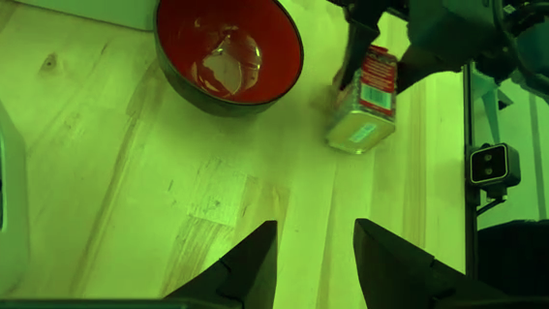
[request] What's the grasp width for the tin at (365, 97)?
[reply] Approx. 5.3 centimeters.
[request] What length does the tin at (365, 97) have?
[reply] Approx. 10.3 centimeters.
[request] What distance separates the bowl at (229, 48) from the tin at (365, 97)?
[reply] Approx. 12.4 centimeters.
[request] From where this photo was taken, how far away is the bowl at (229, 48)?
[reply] Approx. 27.0 centimeters.
